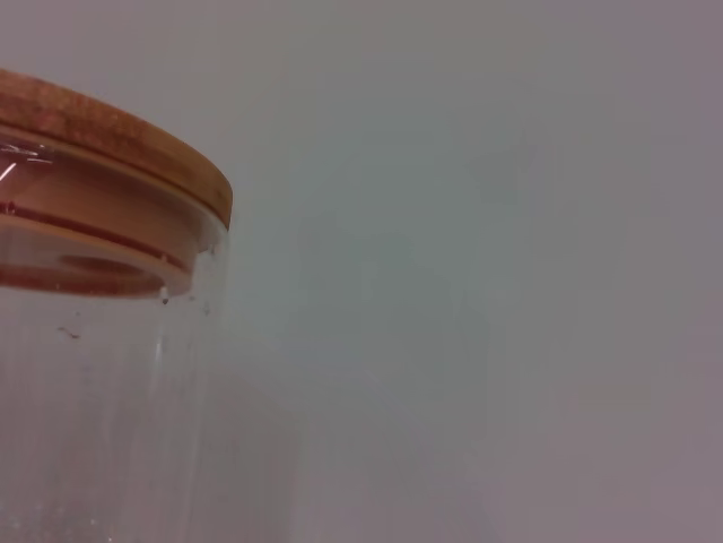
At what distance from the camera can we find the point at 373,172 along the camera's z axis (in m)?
0.36

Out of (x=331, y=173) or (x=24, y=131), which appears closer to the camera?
(x=24, y=131)

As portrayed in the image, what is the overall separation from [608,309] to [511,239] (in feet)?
0.18

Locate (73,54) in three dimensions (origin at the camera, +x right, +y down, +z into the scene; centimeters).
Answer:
(-17.3, -12.8, 40.4)

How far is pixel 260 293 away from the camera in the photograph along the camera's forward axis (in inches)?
14.20

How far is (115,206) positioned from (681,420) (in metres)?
0.26

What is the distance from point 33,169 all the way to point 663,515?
0.945ft

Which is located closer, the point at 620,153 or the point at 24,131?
the point at 24,131

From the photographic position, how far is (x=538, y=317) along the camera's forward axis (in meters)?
0.33

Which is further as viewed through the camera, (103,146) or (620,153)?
(620,153)

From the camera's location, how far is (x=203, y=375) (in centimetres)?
35.6

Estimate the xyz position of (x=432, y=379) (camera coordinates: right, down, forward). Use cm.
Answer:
(3.1, 5.2, 33.6)

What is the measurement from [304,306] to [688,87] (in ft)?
0.70

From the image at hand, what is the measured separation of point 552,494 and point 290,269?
16.8 centimetres

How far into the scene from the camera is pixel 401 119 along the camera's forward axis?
0.36 meters

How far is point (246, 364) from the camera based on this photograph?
35.7 centimetres

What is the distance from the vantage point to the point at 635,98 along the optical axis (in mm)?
331

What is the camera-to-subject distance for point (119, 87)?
0.40m

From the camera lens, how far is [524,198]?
13.31 inches

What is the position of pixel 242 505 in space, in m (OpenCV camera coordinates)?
(-0.064, 0.117, 0.347)

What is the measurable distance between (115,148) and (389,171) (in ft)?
0.63
